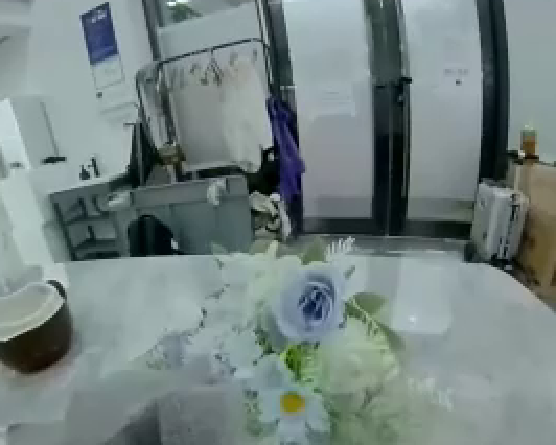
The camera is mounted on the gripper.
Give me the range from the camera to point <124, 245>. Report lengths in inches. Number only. 88.4
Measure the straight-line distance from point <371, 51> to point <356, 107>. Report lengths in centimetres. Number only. 42.5
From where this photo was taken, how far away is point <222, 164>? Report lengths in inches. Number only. 106.9
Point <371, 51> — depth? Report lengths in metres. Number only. 2.336
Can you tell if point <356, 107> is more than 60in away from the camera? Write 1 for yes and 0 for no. 1
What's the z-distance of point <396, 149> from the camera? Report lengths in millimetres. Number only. 2498
